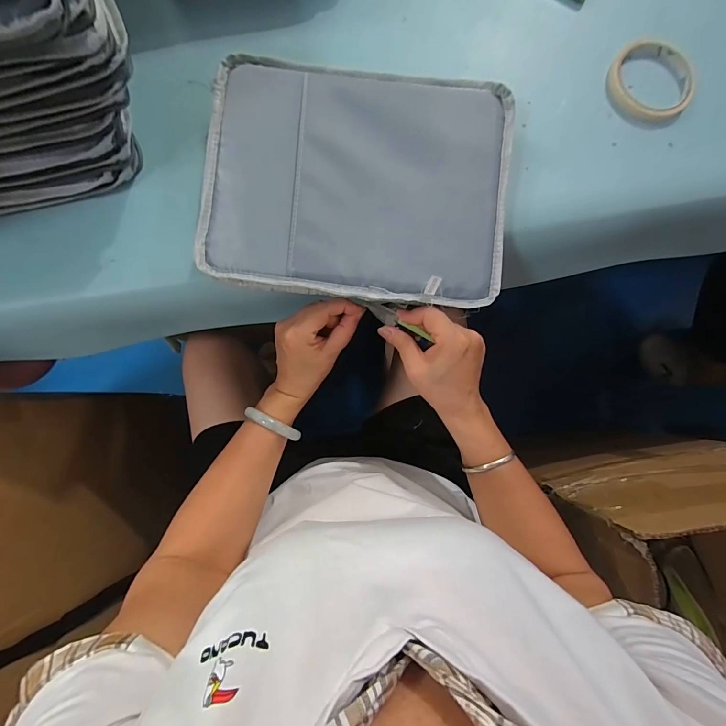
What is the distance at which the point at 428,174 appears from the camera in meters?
0.351

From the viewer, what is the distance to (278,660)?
181 millimetres

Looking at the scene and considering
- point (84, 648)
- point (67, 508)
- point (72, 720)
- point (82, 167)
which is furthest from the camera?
point (67, 508)

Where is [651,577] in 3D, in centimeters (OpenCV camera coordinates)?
(30.4, 22.6, 38.2)

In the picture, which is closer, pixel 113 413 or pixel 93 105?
pixel 93 105

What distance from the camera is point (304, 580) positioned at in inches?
8.69

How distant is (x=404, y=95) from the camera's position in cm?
34.9

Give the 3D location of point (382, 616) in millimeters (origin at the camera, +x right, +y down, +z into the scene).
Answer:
(11, 143, 204)

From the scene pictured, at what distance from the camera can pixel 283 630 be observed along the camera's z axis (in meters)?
0.194

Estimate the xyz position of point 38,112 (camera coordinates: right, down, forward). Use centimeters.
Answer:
(-25.9, -20.0, 28.9)

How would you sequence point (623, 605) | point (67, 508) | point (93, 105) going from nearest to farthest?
point (623, 605), point (93, 105), point (67, 508)

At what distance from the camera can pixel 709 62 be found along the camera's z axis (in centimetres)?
39.3

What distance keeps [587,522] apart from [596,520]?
0.081 feet

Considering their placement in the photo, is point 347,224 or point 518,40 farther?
point 518,40

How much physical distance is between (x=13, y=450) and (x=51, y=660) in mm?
332

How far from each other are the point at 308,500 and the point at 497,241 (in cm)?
34.9

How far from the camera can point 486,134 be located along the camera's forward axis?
0.353 m

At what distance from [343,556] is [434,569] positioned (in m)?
0.060

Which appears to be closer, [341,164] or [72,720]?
[72,720]

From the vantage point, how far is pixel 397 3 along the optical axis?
1.294ft

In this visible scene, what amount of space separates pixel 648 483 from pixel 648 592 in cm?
17.7

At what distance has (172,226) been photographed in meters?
0.374

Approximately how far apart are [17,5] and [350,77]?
0.243 metres
